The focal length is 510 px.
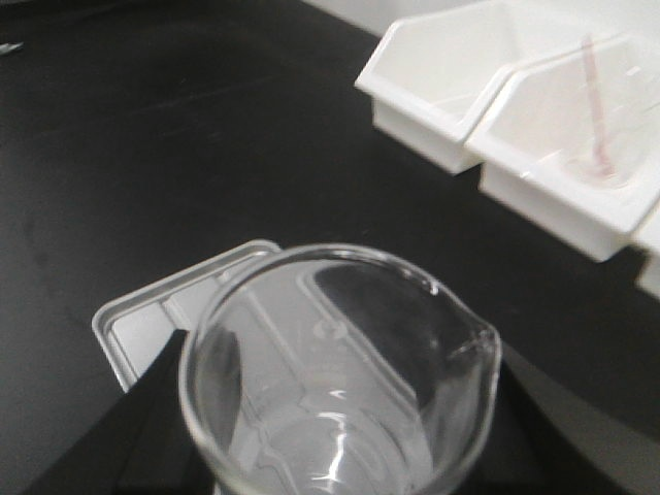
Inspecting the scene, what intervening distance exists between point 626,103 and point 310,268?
0.53 m

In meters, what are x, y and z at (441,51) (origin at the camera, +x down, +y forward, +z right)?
(-0.214, 0.608, 0.130)

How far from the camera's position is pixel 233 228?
0.47m

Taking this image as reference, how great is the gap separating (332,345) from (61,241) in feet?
1.35

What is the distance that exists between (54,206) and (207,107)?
0.761ft

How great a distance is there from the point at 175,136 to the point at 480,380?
21.64 inches

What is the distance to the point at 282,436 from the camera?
11.3 centimetres

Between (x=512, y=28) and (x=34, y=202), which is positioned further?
(x=512, y=28)

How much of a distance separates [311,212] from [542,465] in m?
0.42

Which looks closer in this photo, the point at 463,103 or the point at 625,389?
the point at 625,389

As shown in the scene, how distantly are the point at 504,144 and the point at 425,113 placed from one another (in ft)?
0.29

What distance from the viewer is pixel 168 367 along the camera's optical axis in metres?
0.10

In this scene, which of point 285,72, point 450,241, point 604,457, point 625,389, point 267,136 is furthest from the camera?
point 285,72

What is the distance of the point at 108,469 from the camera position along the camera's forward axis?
71 millimetres

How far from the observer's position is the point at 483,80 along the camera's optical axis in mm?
668

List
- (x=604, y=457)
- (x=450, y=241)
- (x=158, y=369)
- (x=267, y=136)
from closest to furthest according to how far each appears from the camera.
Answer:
(x=604, y=457)
(x=158, y=369)
(x=450, y=241)
(x=267, y=136)

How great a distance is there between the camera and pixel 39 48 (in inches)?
30.28

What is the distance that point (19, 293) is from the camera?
41.1cm

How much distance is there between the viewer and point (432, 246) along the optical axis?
45.9 centimetres

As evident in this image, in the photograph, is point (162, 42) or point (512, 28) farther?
point (162, 42)

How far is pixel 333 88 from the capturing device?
0.70 metres

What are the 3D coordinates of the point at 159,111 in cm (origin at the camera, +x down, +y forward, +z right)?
(-14.8, 63.2, -21.1)

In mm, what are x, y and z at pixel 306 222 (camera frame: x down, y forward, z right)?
(-10, 476, -23)
